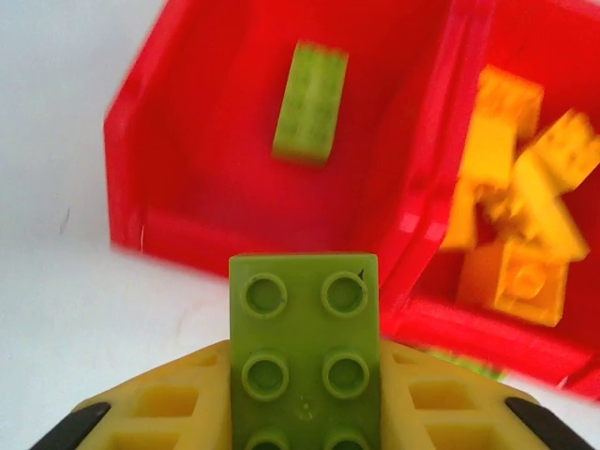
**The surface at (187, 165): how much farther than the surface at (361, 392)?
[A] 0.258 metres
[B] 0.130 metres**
[B]

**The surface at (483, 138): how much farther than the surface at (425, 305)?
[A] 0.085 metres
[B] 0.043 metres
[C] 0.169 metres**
[B]

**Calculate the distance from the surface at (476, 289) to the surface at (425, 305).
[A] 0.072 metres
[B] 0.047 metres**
[B]

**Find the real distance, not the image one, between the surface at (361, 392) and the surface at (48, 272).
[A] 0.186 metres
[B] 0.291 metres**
[A]

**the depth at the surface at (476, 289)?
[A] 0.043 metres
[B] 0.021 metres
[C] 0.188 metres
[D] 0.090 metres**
[C]

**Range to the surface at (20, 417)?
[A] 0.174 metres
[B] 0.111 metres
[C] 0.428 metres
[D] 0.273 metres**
[A]

